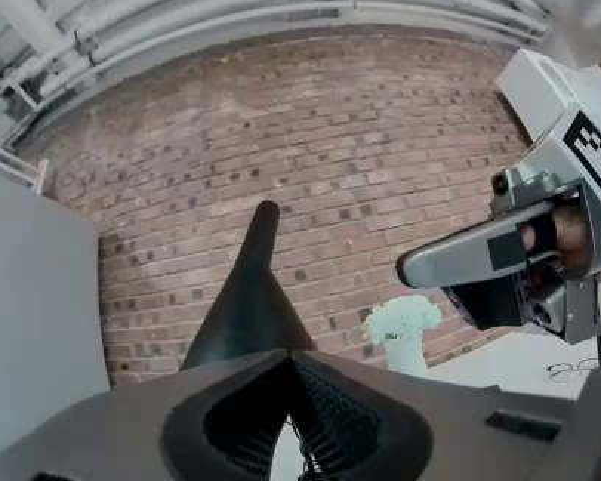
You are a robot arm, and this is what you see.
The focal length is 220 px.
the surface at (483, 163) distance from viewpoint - 0.836 meters.
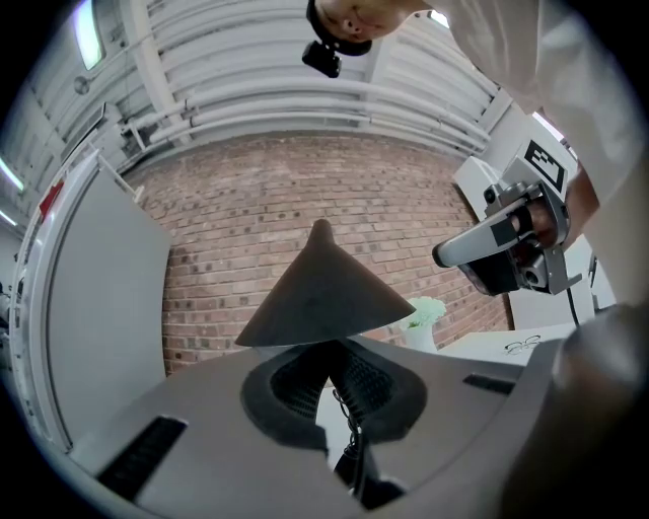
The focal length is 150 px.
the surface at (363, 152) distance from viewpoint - 1.080 meters.
